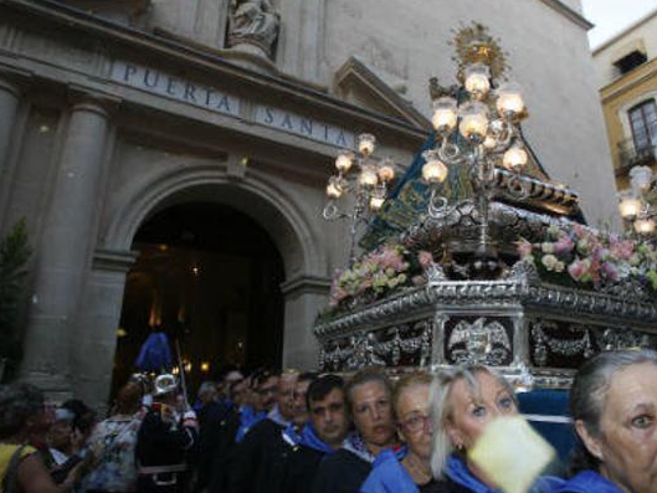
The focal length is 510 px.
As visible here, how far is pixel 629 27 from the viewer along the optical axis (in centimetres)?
2045

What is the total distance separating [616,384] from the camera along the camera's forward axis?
1.39m

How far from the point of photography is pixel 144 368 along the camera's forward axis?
569 centimetres

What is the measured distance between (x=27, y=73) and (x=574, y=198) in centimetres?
665

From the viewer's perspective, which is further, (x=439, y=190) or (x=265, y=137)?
(x=265, y=137)

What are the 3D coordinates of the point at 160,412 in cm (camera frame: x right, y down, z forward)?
(-133, 136, 450)

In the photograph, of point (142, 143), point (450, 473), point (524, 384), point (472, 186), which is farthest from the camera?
point (142, 143)

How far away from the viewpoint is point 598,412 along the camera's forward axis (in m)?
1.42

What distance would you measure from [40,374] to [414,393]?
5.01m

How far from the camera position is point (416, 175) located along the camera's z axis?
5659mm

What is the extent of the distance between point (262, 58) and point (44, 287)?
458 cm

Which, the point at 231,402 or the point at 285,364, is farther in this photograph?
the point at 285,364

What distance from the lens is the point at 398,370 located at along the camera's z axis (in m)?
3.66

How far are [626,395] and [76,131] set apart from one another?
716 cm

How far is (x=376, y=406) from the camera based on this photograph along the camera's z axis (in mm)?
2727

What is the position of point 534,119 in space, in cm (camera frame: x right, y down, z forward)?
(528, -325, 1216)

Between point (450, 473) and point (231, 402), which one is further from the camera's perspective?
point (231, 402)

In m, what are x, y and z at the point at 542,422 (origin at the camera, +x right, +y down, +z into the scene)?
(0.93, 0.77, 2.09)

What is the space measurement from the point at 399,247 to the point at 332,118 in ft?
15.5

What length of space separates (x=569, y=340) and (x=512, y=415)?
1566 millimetres

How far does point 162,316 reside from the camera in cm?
1379

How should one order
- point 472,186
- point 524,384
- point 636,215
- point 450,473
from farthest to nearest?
1. point 636,215
2. point 472,186
3. point 524,384
4. point 450,473

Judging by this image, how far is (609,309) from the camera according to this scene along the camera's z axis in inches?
134
